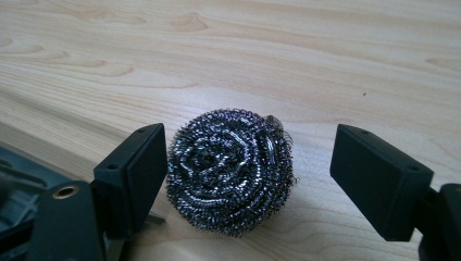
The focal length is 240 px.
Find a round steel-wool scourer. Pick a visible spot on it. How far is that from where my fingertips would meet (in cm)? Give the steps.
Where the fingertips would meet: pixel (248, 144), depth ~ 11.2 cm
Round steel-wool scourer: pixel (228, 170), depth ~ 10.6 cm
Ahead = object depth - fingertip depth = 10.6 - 11.2 = -0.6 cm
Right of the fingertips ~ -0.9 cm
Down from the fingertips ~ 1.1 cm
Distance = sqrt(ahead**2 + right**2 + down**2) = sqrt((-0.6)**2 + (-0.9)**2 + 1.1**2) = 1.5 cm
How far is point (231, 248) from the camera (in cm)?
13.1
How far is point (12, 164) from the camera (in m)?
0.174
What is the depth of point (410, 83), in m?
0.158
